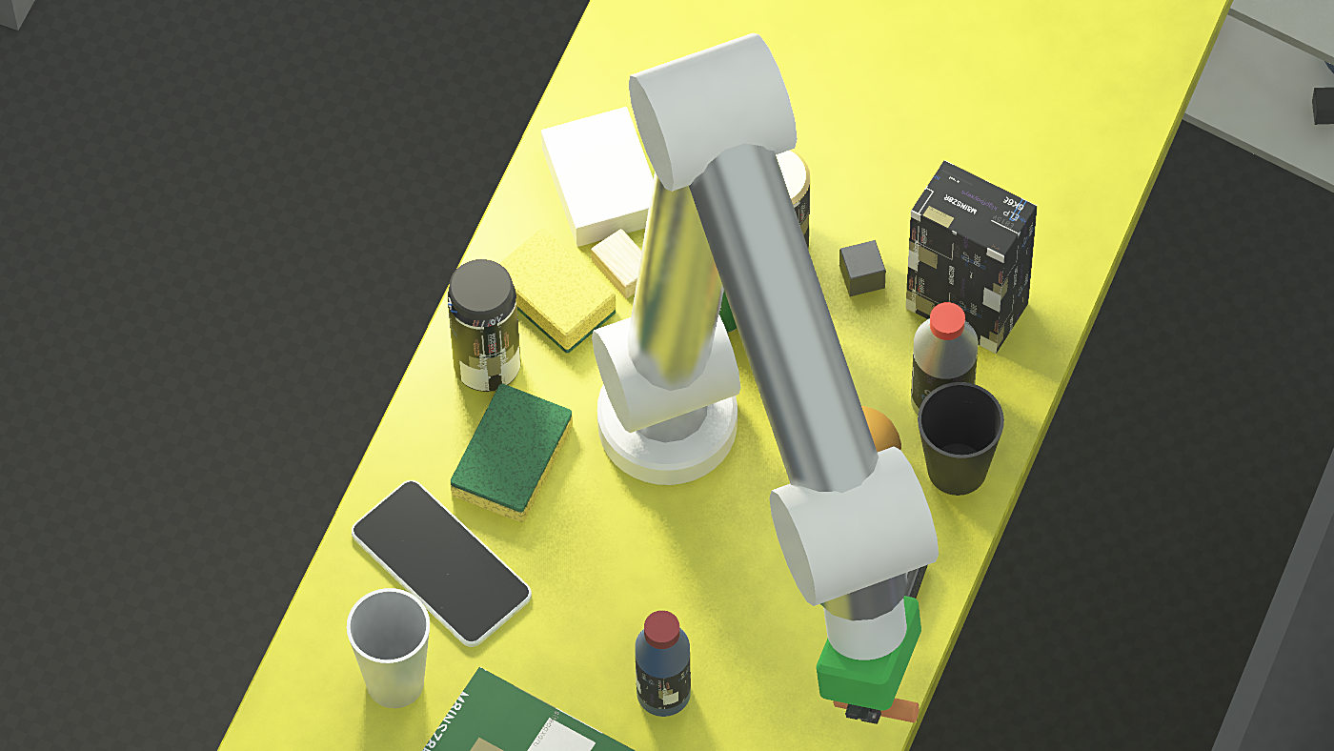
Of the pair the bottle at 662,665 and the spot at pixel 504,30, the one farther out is the spot at pixel 504,30.
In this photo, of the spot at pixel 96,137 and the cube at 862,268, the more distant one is the spot at pixel 96,137.
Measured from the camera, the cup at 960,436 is 4.9 metres away.
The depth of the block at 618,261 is 5.0 metres.
